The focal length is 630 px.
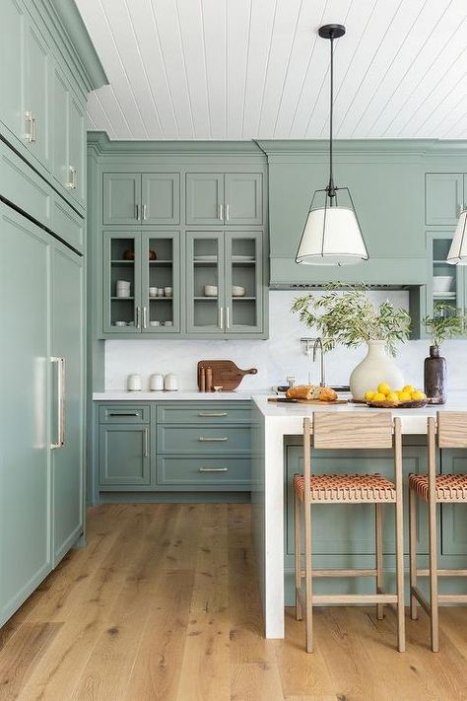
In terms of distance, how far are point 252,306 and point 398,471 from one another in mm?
3169

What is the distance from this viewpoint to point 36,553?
2.95m

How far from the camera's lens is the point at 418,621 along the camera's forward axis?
278cm

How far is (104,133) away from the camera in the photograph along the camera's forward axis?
4.98 meters

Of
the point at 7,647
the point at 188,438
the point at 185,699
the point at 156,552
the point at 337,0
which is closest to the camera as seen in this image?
the point at 185,699

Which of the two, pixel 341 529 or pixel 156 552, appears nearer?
pixel 341 529

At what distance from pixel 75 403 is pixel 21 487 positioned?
41.6 inches

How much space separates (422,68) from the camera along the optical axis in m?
3.83

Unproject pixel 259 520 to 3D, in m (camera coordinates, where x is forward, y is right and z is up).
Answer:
(2.99, 0.12, -0.81)

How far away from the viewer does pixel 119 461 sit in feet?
16.6

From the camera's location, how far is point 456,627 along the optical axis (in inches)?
107

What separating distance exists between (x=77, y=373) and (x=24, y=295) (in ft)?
3.59

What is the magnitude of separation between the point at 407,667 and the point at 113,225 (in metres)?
4.03

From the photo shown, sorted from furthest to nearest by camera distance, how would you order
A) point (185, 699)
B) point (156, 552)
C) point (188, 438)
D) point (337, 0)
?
point (188, 438), point (156, 552), point (337, 0), point (185, 699)

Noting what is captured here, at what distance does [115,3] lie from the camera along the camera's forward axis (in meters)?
3.15

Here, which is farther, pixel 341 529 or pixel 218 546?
pixel 218 546

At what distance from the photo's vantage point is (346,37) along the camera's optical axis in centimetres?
348

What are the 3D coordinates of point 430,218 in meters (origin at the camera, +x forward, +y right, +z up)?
(5.25, 1.65, 1.11)

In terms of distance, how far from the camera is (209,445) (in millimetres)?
5090

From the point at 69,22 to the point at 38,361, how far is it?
176 centimetres

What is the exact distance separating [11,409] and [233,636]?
4.34 feet

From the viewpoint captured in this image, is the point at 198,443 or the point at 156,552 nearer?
the point at 156,552

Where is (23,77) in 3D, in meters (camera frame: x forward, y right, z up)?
(2.70, -0.91, 1.18)
